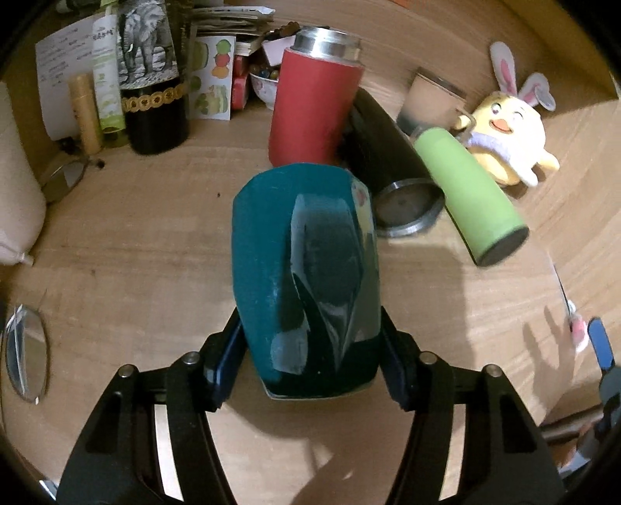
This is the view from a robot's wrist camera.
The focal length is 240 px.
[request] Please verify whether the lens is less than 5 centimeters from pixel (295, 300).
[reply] No
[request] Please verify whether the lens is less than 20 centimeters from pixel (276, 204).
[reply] Yes
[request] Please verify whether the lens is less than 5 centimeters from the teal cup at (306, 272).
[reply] No
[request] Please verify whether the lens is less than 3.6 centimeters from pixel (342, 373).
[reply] No
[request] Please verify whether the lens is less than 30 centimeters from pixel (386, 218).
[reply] Yes
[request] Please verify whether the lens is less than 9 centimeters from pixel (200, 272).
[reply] No
